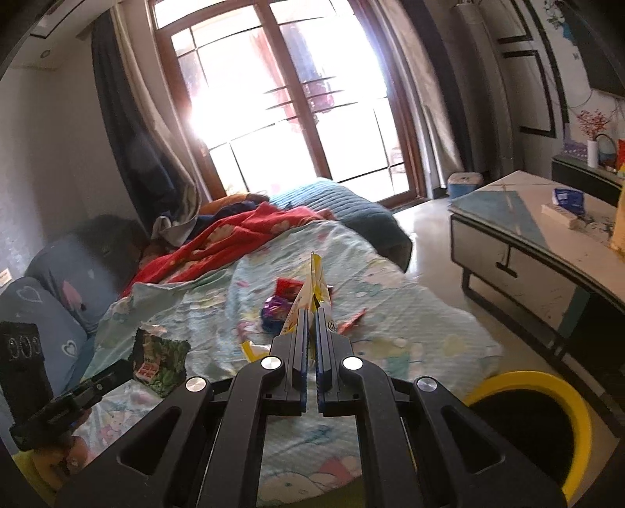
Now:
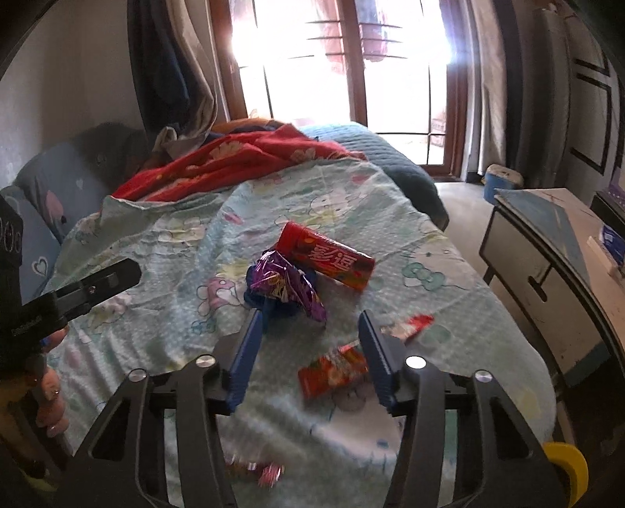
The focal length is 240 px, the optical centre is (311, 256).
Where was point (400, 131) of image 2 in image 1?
[362, 173]
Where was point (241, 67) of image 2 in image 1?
[211, 149]
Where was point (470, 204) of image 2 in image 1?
[442, 218]
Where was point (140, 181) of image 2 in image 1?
[155, 267]
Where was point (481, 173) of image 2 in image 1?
[444, 186]
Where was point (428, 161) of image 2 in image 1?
[395, 192]
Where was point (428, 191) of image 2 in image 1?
[389, 224]
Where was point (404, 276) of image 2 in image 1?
[356, 292]
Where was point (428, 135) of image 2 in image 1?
[388, 168]
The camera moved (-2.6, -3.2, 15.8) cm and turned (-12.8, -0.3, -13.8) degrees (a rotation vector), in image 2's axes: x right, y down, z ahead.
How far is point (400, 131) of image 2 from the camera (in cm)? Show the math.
Match in image 1: (362, 173)
Lens distortion: too large to triangulate
Depth ≈ 155.2 cm
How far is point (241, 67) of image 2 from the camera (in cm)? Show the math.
Match in image 1: (211, 149)
Lens distortion: too large to triangulate
Depth ≈ 116.7 cm
